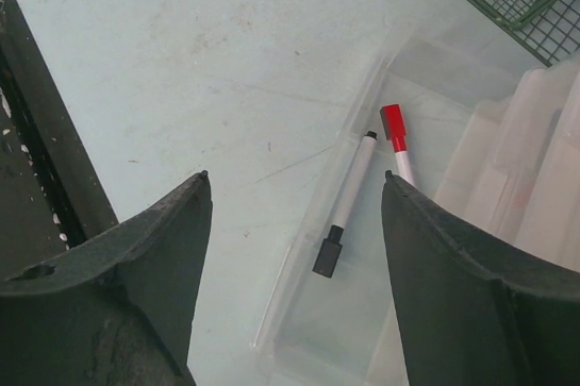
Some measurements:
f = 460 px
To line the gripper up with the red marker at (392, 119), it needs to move 6.6 cm to the right.
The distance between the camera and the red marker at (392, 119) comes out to 32.3 cm.
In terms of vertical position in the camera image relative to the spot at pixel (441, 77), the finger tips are further down.
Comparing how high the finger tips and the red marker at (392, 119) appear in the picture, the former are lower.
